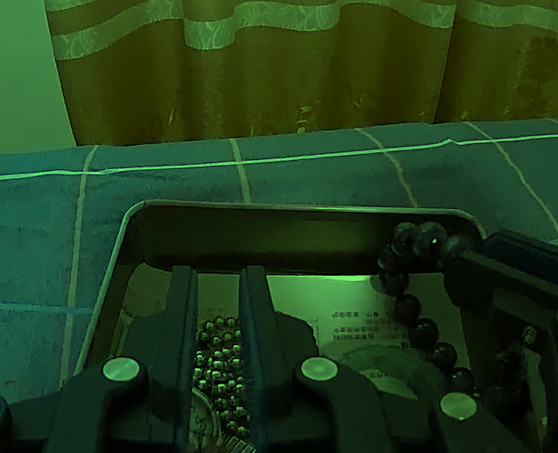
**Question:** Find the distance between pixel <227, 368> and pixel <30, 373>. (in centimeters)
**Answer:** I get 8.3 cm.

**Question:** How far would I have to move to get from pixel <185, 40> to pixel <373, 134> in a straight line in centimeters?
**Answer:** Close to 31.4 cm.

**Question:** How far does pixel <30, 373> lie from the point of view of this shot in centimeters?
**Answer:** Around 16.4 cm.

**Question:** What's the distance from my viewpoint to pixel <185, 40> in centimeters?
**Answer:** Approximately 50.3 cm.

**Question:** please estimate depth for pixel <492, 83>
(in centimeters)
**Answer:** About 68.2 cm.

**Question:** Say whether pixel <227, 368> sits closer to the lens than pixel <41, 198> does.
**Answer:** yes

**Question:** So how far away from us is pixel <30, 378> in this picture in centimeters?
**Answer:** 16.2 cm or so.

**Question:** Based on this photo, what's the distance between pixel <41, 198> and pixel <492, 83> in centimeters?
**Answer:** roughly 70.3 cm

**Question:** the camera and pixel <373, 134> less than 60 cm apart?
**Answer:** yes

